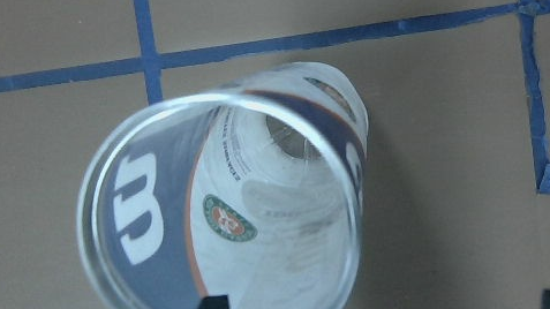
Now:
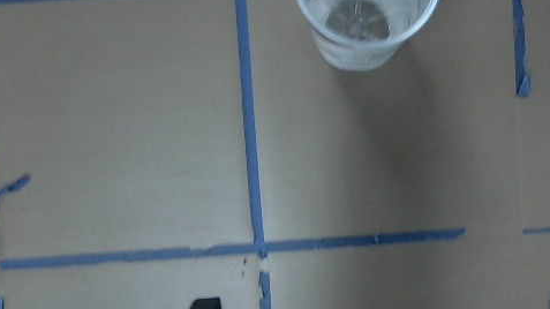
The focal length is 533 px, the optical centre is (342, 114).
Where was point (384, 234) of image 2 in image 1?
out of view
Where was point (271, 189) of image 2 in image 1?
out of view
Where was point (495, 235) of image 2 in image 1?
out of view
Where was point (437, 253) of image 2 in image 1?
out of view
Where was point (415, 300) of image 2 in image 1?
out of view
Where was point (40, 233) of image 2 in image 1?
out of view
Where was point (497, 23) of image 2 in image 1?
[503, 93]
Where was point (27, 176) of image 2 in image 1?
out of view
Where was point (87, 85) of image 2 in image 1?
out of view
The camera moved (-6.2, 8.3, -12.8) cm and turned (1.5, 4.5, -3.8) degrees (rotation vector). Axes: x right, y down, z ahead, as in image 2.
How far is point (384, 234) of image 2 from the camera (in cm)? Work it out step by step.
Match in image 1: out of view, so can't triangulate
Estimated depth ≈ 48.7 cm
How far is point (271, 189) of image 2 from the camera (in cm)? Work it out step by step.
Match in image 1: out of view, so can't triangulate
Estimated depth ≈ 48.4 cm
